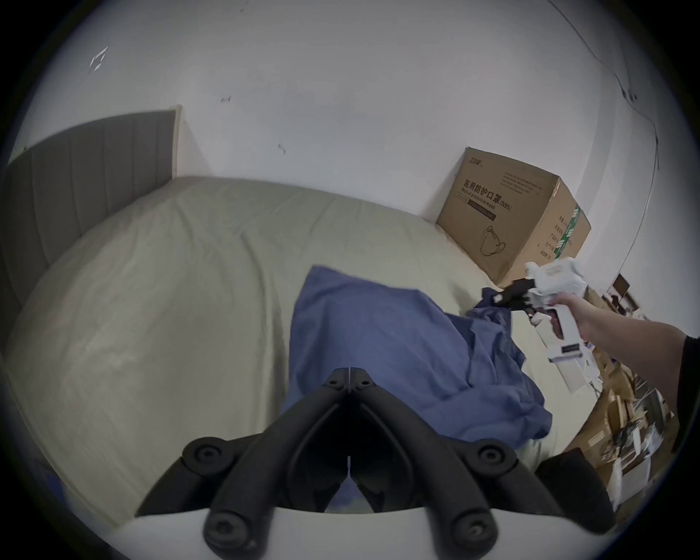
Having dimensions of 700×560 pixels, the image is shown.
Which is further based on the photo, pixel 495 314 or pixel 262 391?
pixel 495 314

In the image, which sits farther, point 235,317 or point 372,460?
point 235,317

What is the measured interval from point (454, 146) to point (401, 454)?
1.261m

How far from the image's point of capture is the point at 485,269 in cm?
75.4

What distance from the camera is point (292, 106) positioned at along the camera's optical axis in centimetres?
69.6

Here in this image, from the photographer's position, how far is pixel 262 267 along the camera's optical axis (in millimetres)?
383

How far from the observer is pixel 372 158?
2.965 feet

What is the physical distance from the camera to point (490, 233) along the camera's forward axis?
2.446ft

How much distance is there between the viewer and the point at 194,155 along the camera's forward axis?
730 mm

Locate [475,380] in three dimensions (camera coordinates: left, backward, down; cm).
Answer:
(-20.2, -26.9, 16.0)

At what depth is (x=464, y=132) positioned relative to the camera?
0.820m

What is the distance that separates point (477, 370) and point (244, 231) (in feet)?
1.907

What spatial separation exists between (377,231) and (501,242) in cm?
51.4

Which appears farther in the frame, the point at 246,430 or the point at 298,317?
the point at 298,317

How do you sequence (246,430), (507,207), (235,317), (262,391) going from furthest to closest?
1. (507,207)
2. (235,317)
3. (262,391)
4. (246,430)

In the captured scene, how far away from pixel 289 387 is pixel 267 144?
101.3 centimetres

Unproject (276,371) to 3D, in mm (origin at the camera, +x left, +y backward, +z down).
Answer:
(93, -236, 115)

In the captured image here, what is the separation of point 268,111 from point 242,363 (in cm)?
102.3

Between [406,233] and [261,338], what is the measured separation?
0.678 m

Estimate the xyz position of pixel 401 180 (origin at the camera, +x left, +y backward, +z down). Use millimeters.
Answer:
(-272, -991, -530)

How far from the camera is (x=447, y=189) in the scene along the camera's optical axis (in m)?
1.036

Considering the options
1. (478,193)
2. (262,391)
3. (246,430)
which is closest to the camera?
(246,430)

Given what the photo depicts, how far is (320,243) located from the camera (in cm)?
52.0
